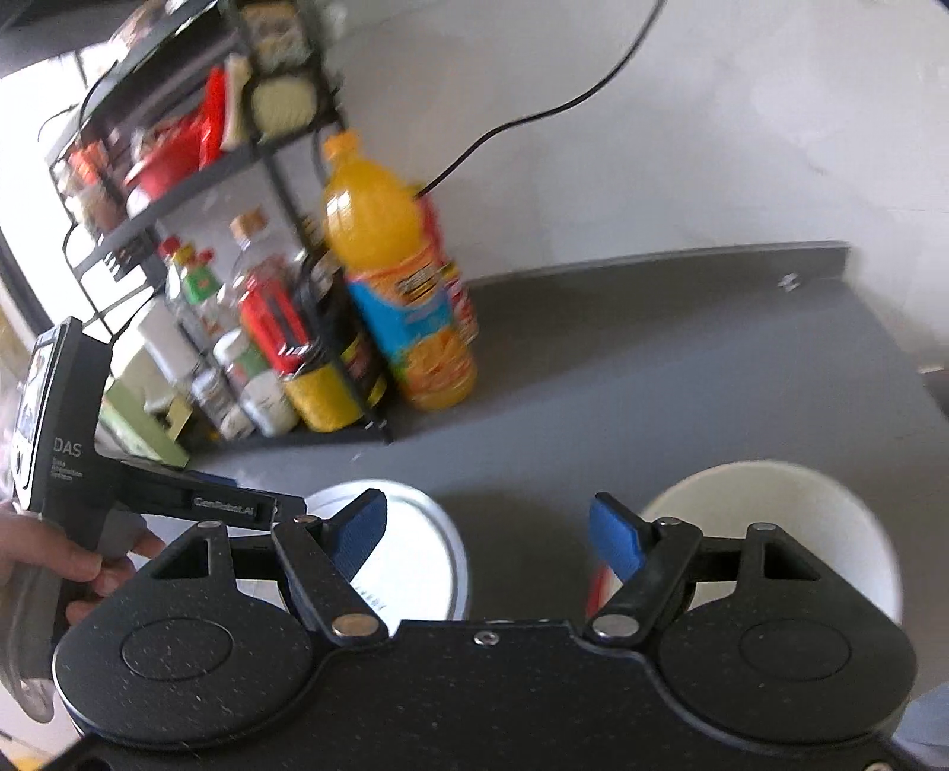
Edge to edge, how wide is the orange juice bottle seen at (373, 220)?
8.1 centimetres

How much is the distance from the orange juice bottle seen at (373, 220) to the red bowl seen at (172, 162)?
22.5 centimetres

